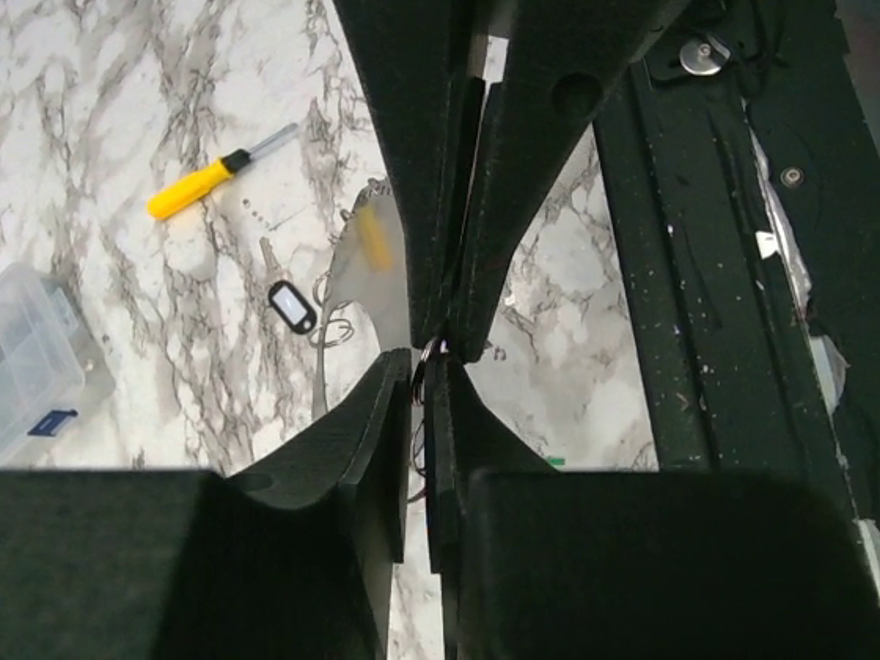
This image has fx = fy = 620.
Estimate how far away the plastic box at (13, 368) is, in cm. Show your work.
Real size ~ 15.2 cm
Opposite edges: (13, 266), (13, 454)
Size in pixels = 454 - 266 = 188 px
Distance = focal length * real size / size in pixels = 620 * 15.2 / 188 = 50.1 cm
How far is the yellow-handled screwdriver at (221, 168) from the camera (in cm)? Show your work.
Real size ~ 14.0 cm
Opposite edges: (151, 212), (294, 124)
Size in pixels = sqrt((294 - 151)**2 + (212 - 124)**2) = 168 px
Distance = focal length * real size / size in pixels = 620 * 14.0 / 168 = 51.7 cm
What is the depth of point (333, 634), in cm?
6.6
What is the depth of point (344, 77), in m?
0.488
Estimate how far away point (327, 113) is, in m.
0.486
